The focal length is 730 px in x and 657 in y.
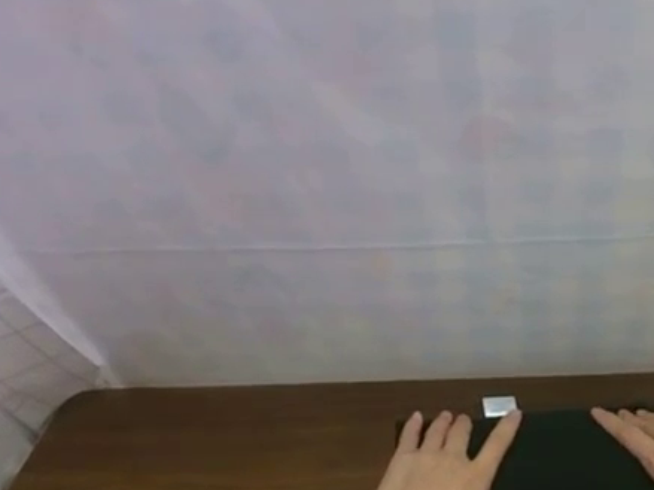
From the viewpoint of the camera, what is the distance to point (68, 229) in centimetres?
63.2

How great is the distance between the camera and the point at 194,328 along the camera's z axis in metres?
0.707

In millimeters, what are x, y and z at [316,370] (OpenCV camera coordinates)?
(-9, 138, 730)

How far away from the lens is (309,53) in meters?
0.469

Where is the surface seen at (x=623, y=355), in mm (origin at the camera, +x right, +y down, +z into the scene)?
(282, 116, 660)

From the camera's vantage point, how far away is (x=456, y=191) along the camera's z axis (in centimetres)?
52.5

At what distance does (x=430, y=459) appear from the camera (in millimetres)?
534

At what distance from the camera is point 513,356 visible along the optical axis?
67.1 centimetres

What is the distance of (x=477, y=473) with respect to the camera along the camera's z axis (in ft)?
1.703

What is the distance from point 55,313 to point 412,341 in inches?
13.26

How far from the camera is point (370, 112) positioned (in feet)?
1.608

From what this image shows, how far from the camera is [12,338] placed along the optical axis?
0.686m

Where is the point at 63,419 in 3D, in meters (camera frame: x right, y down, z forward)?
(-0.273, 0.204, 0.808)
